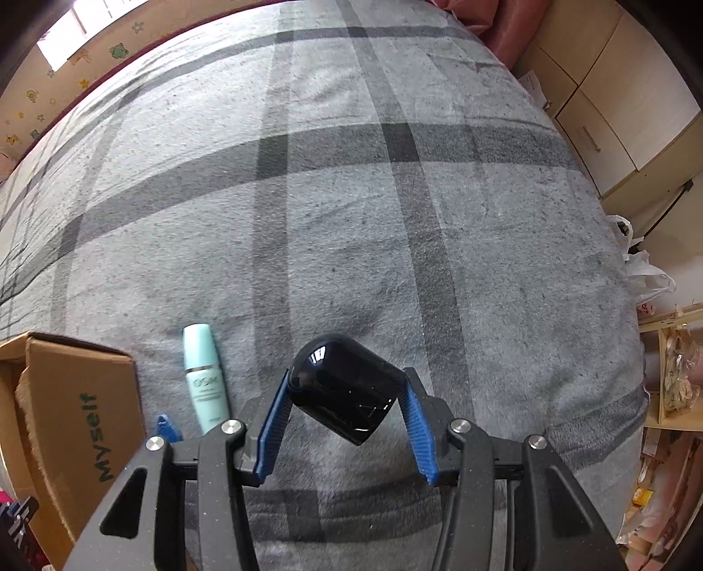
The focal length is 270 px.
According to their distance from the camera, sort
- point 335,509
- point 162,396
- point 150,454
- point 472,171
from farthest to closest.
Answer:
point 472,171 > point 162,396 > point 335,509 > point 150,454

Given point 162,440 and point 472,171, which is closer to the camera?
point 162,440

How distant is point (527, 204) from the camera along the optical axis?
192 millimetres

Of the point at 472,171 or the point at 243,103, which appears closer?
the point at 472,171

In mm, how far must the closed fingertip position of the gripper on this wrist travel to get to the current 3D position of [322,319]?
60

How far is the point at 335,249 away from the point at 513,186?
0.175 meters

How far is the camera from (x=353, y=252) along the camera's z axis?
18.9 cm

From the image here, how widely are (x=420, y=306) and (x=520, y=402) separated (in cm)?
10.6

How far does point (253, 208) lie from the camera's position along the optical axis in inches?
7.84

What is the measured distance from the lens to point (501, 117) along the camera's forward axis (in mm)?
213

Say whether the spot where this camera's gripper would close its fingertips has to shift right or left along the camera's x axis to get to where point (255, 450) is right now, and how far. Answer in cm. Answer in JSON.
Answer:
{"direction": "left", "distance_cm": 2.8}

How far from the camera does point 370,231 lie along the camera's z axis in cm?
19.1

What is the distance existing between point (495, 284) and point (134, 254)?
1.030 ft

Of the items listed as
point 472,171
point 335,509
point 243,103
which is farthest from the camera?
point 243,103

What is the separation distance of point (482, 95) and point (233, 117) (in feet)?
0.954

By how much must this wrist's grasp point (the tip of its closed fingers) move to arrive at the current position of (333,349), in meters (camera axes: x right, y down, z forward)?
(-0.006, -0.020, -0.028)

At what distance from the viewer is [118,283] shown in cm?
19.0

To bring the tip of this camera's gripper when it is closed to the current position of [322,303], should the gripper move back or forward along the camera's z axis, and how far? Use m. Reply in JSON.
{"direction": "forward", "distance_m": 0.052}

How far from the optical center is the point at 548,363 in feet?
0.536

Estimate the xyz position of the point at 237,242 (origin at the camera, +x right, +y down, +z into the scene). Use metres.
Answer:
(-0.084, -0.048, 0.194)

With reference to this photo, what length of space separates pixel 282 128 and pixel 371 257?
0.161m

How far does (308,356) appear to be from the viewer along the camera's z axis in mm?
100

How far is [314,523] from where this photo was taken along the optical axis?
5.81 inches

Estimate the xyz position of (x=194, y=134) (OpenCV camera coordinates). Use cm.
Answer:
(-16.9, -19.0, 22.3)

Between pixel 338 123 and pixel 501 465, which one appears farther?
pixel 338 123

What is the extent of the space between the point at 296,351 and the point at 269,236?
88mm

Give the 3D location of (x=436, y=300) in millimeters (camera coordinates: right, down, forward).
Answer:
(62, -3, 179)
